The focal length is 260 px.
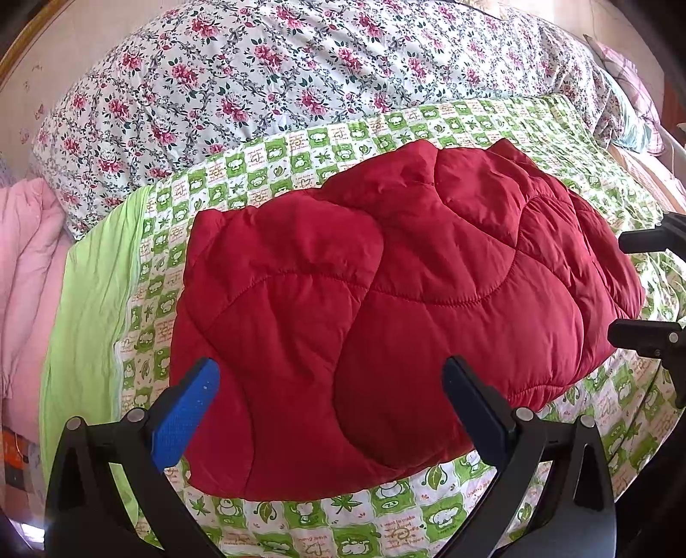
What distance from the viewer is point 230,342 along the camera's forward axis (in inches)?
7.49

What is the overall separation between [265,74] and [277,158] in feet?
0.544

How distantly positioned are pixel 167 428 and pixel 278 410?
0.103 m

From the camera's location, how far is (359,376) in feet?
0.514

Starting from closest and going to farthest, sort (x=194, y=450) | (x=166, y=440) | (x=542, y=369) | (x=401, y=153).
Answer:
(x=166, y=440)
(x=542, y=369)
(x=194, y=450)
(x=401, y=153)

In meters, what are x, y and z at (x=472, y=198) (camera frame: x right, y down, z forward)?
(0.130, -0.076, 0.210)

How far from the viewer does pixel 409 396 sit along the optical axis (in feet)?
0.470

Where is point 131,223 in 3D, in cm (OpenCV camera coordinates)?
(-39.8, -11.4, 41.1)

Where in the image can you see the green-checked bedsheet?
(428, 520)

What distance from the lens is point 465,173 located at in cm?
23.2

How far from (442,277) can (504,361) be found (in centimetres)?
7.2

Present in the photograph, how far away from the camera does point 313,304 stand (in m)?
0.188

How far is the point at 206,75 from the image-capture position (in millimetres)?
311

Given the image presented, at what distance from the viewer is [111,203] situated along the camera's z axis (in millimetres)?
419

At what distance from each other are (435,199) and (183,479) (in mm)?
387

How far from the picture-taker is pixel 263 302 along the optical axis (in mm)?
200

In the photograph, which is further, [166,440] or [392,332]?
[392,332]

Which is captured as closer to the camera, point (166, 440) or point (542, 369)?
point (166, 440)

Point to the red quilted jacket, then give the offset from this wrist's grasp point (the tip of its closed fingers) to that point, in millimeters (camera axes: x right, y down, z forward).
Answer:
[386,300], offset (38, -21, 45)
